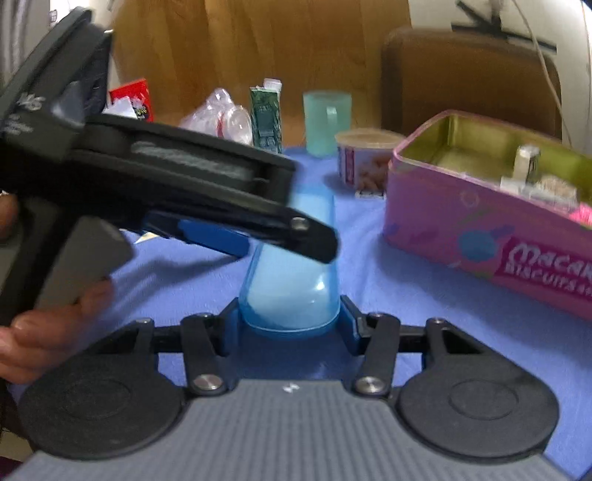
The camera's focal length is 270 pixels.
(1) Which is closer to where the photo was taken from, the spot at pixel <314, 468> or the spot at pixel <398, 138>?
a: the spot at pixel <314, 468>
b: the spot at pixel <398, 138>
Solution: a: the spot at pixel <314, 468>
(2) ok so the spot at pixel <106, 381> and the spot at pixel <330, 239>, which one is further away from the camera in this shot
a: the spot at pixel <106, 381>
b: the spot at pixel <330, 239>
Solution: b: the spot at pixel <330, 239>
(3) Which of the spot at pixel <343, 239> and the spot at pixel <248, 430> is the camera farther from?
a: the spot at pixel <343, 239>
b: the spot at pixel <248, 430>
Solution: a: the spot at pixel <343, 239>
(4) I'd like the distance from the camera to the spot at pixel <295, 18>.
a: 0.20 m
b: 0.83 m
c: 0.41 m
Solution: c: 0.41 m
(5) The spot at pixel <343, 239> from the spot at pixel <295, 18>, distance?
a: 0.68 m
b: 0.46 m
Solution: b: 0.46 m
